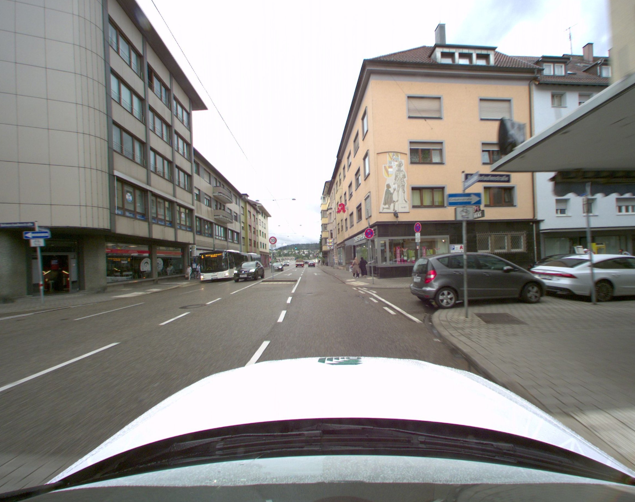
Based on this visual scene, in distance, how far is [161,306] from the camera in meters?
9.82

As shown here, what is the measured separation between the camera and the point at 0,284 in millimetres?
16477

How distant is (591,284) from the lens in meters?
7.01

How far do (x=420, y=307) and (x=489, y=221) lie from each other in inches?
573

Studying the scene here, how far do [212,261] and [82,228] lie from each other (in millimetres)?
11882

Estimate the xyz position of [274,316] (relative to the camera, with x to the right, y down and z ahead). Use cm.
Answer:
(-110, 173, 713)

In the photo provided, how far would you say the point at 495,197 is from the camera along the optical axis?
22.7 m

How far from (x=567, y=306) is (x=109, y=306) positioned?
597 inches

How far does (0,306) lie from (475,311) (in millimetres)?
18752

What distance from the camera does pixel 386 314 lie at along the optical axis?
6896 mm

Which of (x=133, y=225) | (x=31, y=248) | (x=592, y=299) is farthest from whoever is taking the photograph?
(x=133, y=225)

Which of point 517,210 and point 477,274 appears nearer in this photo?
point 477,274

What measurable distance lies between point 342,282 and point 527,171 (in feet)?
46.4

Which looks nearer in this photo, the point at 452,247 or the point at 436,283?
the point at 436,283

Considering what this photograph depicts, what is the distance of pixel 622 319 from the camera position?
16.1ft

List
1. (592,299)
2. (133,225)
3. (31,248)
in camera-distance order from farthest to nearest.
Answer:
(133,225), (31,248), (592,299)

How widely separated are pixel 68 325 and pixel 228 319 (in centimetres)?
419

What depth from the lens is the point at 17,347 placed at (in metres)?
5.49

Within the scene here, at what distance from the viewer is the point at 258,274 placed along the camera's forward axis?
22357 mm

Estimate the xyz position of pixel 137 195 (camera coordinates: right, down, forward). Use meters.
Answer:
(-12.46, -3.81, 19.65)

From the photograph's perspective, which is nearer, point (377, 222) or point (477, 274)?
point (477, 274)

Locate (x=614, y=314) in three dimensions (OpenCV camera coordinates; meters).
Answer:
(6.42, 1.36, 5.25)

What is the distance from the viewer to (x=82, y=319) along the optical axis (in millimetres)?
8230
